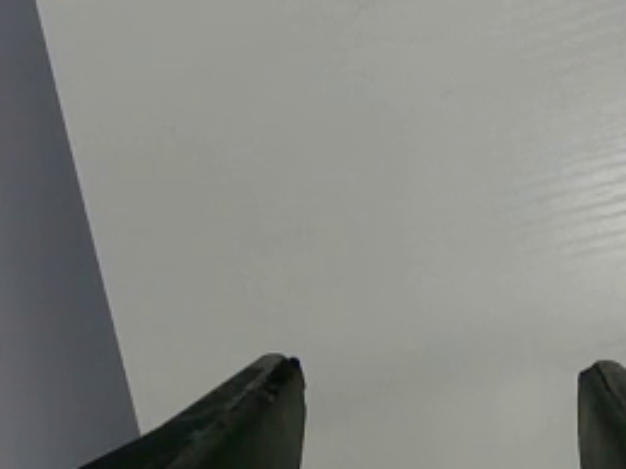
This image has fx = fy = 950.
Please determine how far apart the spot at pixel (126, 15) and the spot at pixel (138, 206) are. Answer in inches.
2.7
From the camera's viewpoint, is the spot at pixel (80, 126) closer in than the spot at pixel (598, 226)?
no
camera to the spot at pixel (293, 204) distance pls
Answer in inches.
12.8
